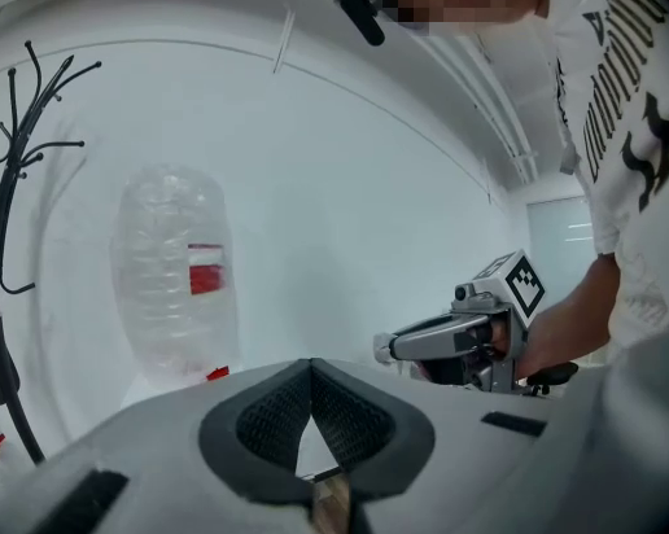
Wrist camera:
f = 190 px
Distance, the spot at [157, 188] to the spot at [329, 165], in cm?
69.2cm
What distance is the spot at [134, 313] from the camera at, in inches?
10.4in
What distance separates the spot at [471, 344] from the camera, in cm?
17.5cm
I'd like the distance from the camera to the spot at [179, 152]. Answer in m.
0.484m
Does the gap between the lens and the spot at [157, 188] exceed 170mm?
yes
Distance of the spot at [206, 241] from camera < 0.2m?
no
